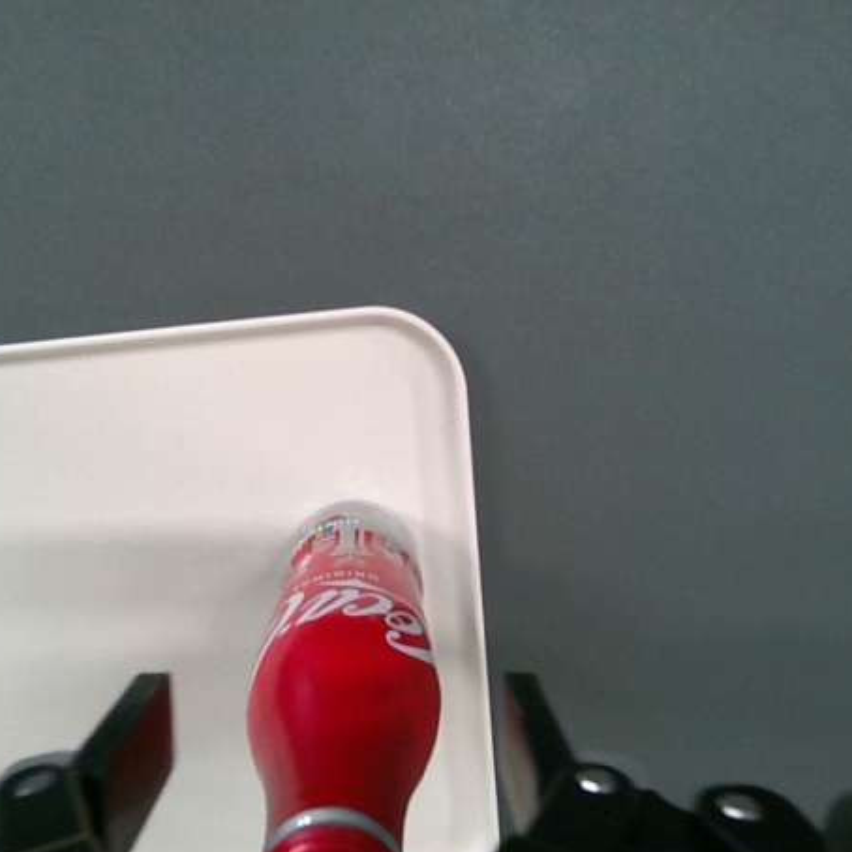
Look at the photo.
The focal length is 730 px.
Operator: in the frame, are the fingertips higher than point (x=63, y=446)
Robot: no
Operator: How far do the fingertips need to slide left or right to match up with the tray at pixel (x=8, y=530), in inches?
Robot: left by 5.3
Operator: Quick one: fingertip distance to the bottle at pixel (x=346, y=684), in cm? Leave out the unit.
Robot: 0.7
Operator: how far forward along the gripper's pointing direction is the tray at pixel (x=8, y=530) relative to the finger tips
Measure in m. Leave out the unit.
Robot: 0.131
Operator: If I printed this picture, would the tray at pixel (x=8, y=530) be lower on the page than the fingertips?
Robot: no
